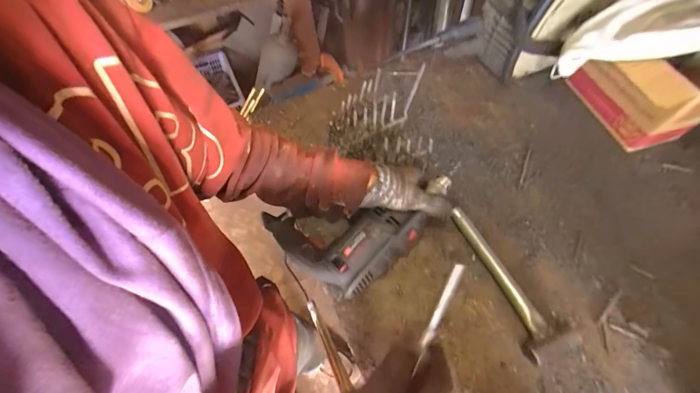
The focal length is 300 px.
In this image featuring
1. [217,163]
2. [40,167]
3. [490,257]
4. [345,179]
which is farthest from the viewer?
[490,257]

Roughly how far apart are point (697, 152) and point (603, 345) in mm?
408

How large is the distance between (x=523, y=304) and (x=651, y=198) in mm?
305

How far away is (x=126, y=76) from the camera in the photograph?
195 millimetres

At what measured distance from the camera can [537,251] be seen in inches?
19.33

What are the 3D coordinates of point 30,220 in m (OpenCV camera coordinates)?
(-0.132, 0.010, 0.125)

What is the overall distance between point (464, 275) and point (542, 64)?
46.1 centimetres

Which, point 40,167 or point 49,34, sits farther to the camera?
point 49,34

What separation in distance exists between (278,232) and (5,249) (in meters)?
0.38

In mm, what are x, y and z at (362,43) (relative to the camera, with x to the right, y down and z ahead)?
(53, -655, 1295)

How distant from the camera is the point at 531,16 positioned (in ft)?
1.71

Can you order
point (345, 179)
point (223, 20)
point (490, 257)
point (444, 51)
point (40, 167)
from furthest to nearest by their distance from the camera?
point (223, 20), point (444, 51), point (490, 257), point (345, 179), point (40, 167)

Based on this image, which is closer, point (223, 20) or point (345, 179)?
point (345, 179)

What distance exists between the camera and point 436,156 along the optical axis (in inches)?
23.25

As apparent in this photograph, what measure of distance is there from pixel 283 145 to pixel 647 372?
568 millimetres

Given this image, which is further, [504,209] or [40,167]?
[504,209]

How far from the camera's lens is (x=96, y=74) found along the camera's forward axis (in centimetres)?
18.3

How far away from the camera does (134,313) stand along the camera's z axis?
171mm

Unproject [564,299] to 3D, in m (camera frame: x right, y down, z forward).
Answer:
(0.322, 0.154, 0.456)

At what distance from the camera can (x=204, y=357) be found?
0.764 feet

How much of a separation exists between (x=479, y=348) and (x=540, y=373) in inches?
2.99

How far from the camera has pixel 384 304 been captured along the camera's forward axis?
0.46 metres

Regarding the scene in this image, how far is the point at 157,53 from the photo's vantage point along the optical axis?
26.1 cm
